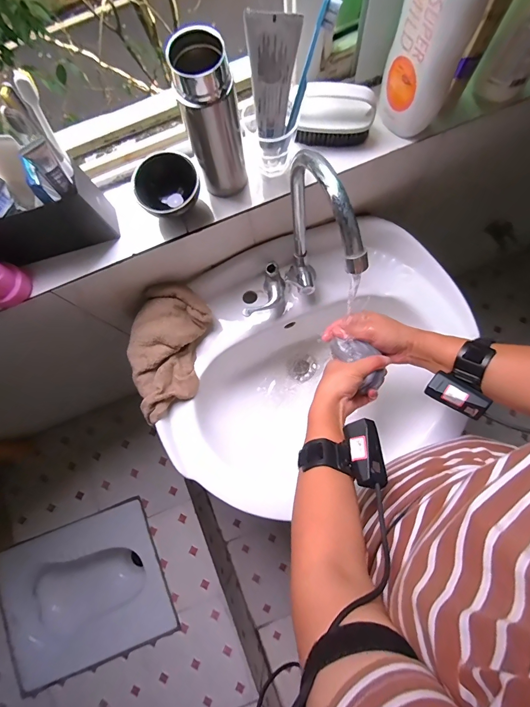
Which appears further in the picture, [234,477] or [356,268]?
[234,477]

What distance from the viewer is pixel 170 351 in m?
0.576

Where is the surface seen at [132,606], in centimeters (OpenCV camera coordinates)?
(-43.4, 83.2, 111.7)

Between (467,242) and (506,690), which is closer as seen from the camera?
(506,690)

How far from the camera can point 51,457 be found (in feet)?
3.873

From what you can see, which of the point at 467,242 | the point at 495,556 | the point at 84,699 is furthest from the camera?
the point at 467,242

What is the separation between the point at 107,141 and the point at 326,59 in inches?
12.81

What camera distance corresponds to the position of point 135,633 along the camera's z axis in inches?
41.68

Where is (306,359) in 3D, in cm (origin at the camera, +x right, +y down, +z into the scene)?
(8.9, 1.3, 74.7)

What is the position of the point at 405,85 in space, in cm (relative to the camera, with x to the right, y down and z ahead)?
(17.4, -33.2, 43.7)

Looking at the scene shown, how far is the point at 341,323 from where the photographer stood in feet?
1.663

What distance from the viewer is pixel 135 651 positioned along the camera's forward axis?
3.377 ft

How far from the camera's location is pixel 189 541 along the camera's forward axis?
3.582ft

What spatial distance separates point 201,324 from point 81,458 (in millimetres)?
877

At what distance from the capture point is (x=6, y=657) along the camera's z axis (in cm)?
105.4

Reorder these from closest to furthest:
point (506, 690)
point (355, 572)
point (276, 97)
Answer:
point (506, 690)
point (355, 572)
point (276, 97)

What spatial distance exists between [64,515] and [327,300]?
1.115 m

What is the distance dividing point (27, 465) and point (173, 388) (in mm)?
945

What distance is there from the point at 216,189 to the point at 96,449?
1.030 meters

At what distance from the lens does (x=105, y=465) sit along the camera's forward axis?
1.165m

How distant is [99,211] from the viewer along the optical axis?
44.5 centimetres

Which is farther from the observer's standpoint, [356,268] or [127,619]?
[127,619]

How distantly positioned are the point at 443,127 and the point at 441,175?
100.0 centimetres
